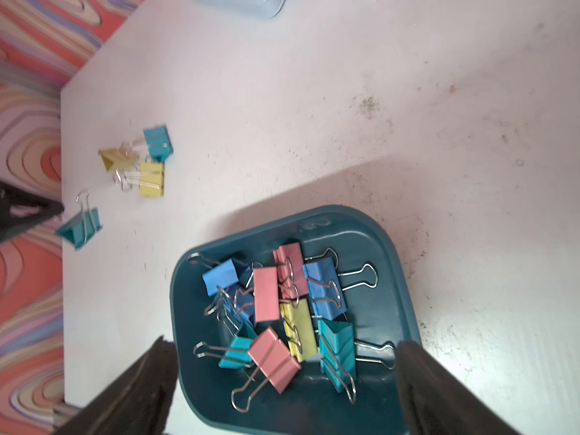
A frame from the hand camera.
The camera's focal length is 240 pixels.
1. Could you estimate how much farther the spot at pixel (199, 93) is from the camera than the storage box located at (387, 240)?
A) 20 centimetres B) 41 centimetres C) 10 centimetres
A
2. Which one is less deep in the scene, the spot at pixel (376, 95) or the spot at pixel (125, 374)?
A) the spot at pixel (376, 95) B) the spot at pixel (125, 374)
B
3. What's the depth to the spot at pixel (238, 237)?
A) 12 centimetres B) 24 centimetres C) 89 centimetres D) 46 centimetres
B
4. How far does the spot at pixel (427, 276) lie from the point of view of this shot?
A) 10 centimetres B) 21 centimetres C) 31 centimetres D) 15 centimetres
B
